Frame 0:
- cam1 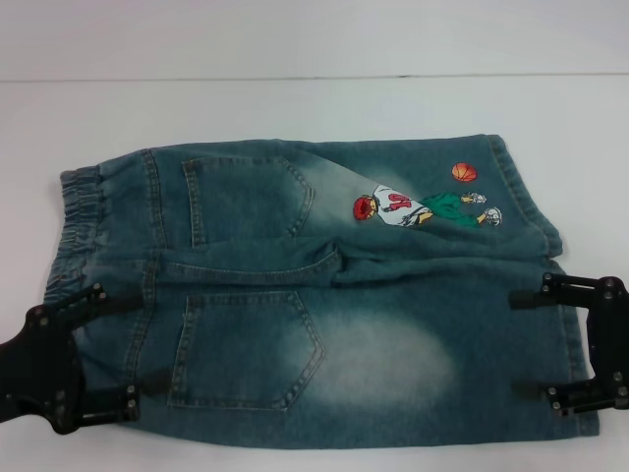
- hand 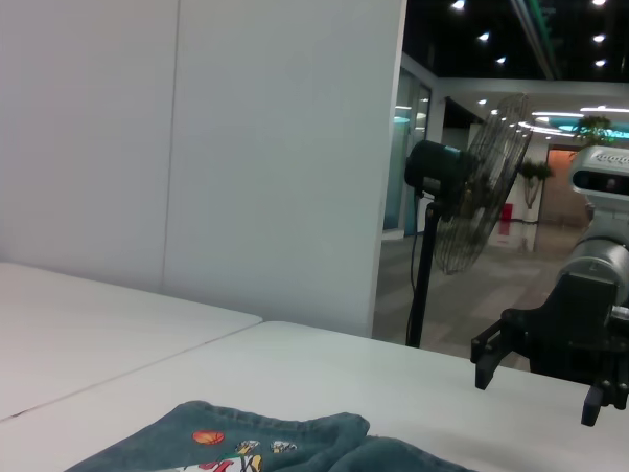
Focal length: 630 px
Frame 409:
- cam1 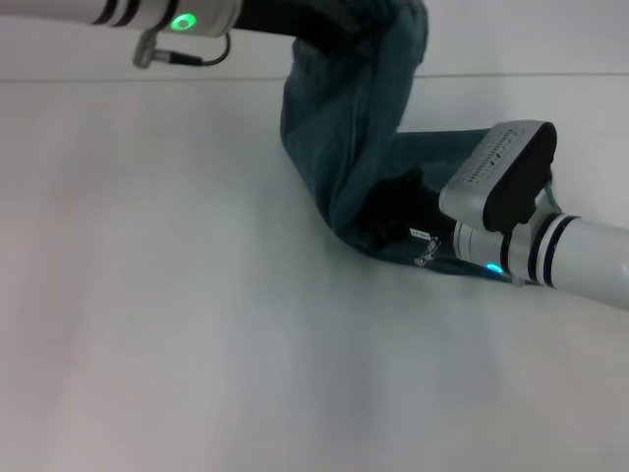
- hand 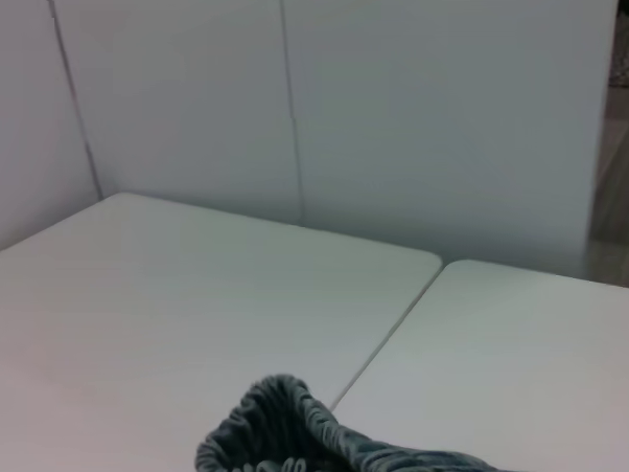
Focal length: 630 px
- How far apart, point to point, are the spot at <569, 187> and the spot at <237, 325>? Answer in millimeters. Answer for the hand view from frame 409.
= 414
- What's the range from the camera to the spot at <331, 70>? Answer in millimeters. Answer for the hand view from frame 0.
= 1003
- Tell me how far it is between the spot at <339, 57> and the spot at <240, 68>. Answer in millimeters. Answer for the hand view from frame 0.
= 174
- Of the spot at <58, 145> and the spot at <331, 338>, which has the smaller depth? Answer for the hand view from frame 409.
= spot at <331, 338>
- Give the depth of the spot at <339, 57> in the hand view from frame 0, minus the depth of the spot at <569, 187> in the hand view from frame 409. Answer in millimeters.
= 252
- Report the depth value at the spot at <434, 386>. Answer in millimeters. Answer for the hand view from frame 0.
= 752
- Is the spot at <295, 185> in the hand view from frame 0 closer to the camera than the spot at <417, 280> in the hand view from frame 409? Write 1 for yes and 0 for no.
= 0
